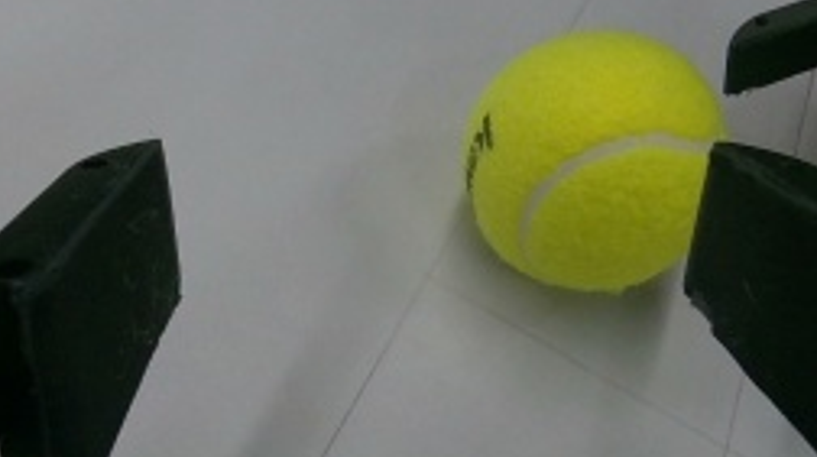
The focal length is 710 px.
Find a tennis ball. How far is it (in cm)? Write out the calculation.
Position in the image: (598, 124)
Edge pixels: (548, 283), (627, 32)
Size in the image = √((627 - 548)² + (283 - 32)²) = 263 px
Physical size ≈ 6.3 cm
Depth = focal length × physical size / size in the image = 710 × 6.3 / 263 = 17.0 cm
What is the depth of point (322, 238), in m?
0.195
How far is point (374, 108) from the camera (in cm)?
22.5
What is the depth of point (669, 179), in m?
0.156
